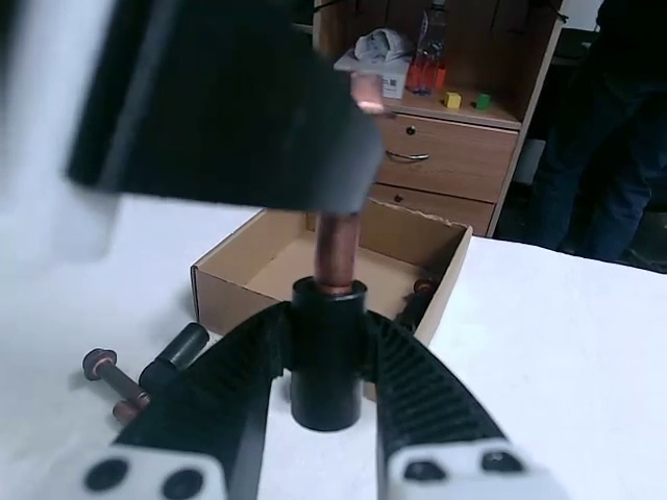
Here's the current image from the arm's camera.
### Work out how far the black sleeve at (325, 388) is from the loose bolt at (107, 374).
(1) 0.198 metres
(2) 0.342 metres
1

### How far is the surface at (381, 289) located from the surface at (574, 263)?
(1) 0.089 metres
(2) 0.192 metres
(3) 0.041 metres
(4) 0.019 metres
2

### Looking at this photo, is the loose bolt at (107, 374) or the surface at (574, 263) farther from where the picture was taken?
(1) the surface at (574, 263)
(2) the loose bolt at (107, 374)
1

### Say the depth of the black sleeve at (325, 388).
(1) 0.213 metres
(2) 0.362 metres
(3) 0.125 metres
3

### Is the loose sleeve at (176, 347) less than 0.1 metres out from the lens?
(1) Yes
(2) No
2

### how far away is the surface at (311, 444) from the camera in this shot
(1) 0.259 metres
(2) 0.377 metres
1

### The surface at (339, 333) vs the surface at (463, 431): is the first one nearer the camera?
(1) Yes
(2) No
2

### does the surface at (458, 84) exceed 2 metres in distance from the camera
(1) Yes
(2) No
2

